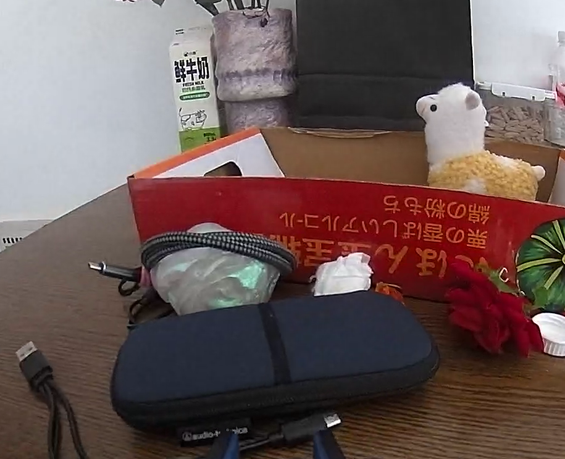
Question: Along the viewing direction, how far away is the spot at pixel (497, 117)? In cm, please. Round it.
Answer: 59

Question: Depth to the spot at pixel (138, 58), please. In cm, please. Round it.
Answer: 87

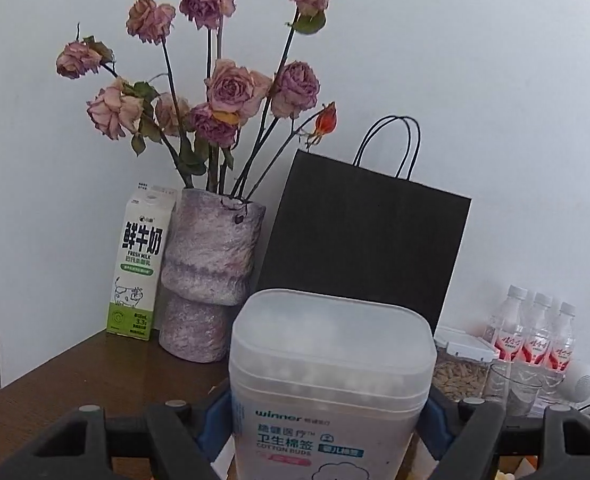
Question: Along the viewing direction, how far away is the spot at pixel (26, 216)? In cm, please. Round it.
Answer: 68

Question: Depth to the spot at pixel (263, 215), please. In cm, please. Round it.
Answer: 57

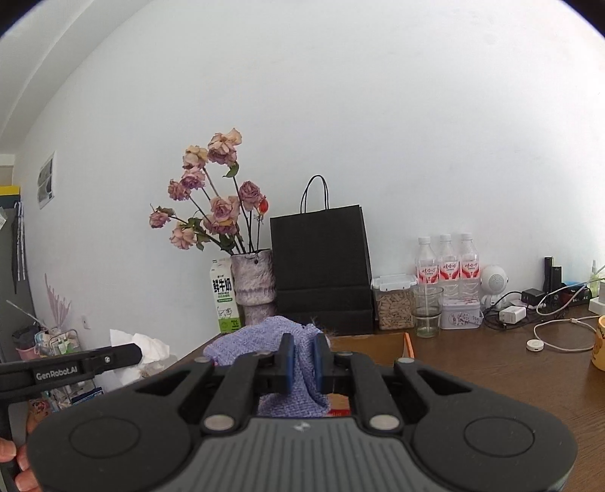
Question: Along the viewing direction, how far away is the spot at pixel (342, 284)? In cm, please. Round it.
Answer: 71

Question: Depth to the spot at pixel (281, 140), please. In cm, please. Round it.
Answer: 81

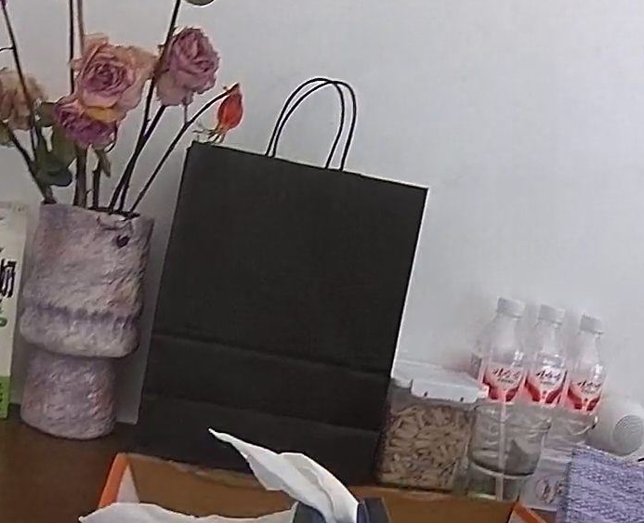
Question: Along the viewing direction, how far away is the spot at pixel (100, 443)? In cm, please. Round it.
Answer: 69

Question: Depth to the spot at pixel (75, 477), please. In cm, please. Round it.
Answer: 60

